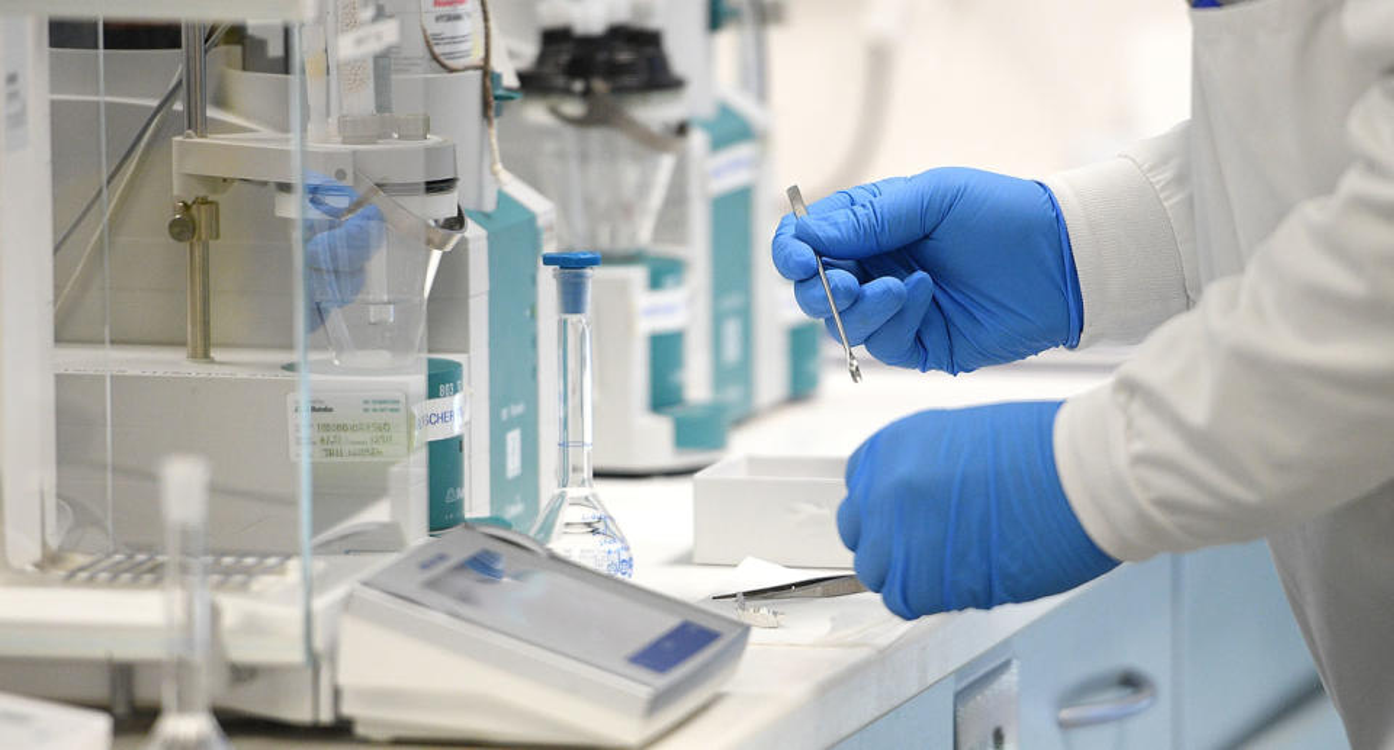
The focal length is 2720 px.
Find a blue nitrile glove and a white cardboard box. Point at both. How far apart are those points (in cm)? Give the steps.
Blue nitrile glove: at (938, 269), depth ≈ 162.9 cm
White cardboard box: at (770, 511), depth ≈ 159.4 cm
Gap across the image ≈ 17.6 cm
Depth gap = 162.9 − 159.4 = 3.5 cm
Distance = √(gap across the image² + depth gap²) = √(17.6² + 3.5²) = 17.9 cm
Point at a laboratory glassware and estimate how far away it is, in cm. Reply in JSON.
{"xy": [574, 467], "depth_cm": 152.7}
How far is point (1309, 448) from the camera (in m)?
1.25
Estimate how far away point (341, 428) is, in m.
1.29
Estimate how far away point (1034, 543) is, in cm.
132.4
